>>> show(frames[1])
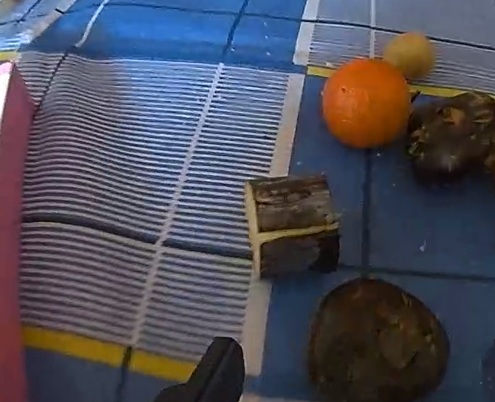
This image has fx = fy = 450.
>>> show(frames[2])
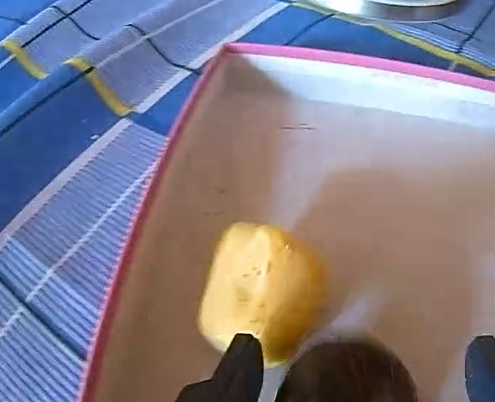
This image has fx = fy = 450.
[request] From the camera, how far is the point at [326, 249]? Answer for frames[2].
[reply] 175 mm, roughly.
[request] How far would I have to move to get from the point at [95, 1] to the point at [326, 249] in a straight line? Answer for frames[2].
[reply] Approximately 264 mm.
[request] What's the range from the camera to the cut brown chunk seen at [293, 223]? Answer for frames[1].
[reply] The camera is 136 mm from the cut brown chunk seen at [293, 223].
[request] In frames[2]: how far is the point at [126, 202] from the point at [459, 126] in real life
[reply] My estimate is 172 mm.
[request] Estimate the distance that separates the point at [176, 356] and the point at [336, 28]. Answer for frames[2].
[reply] Around 235 mm, point to point.
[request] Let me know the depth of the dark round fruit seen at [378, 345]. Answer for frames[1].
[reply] Estimated at 121 mm.
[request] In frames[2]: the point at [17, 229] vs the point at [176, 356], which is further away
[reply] The more distant is the point at [17, 229].
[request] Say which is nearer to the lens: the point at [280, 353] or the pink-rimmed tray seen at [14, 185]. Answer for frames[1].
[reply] the point at [280, 353]
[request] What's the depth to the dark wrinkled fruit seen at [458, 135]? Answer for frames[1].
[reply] 162 mm.
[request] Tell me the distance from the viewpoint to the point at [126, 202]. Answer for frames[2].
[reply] It's about 199 mm away.
